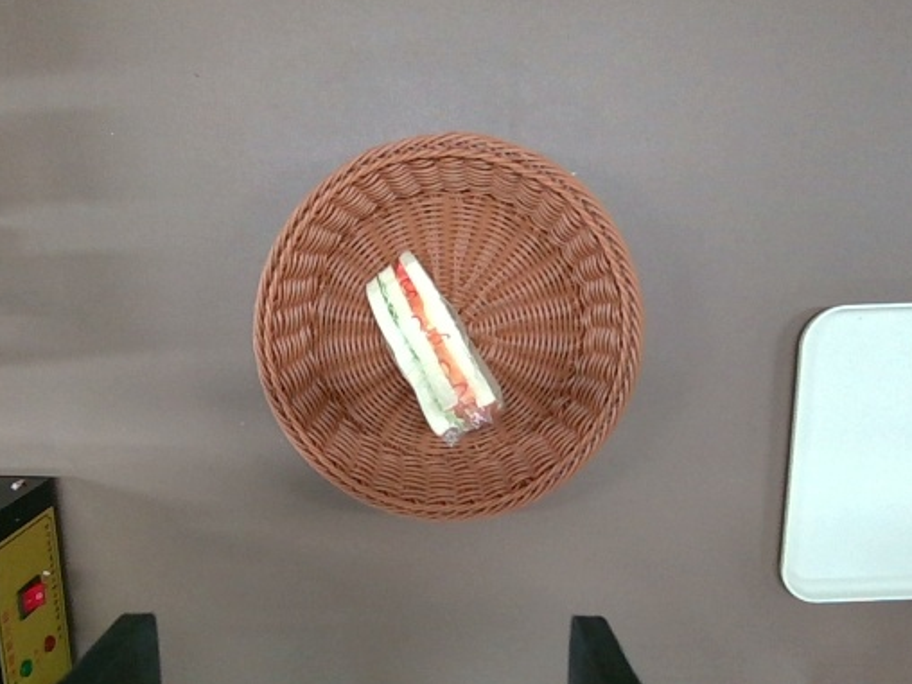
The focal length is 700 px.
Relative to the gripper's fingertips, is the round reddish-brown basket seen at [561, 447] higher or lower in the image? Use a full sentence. In the image, the round reddish-brown basket seen at [561, 447] appears higher than the gripper's fingertips.
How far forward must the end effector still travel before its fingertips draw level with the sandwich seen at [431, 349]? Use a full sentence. Moving straight along its axis, the tool tip reaches the level of the sandwich seen at [431, 349] after 32.7 cm.
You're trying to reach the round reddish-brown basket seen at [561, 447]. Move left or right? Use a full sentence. The lateral correction needed for the round reddish-brown basket seen at [561, 447] is to the right.
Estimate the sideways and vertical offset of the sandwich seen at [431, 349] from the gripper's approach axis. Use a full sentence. The alignment correction needed for the sandwich seen at [431, 349] in the gripper's frame is 2.1 cm right and 3.5 cm up.
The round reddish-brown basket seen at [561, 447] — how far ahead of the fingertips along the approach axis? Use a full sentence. Depth-wise, along the approach, the round reddish-brown basket seen at [561, 447] lies in front of the fingers by 39.1 cm.
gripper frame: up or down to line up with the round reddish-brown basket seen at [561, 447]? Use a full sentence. For pointing at the round reddish-brown basket seen at [561, 447], the required vertical shift in the gripper frame is down.
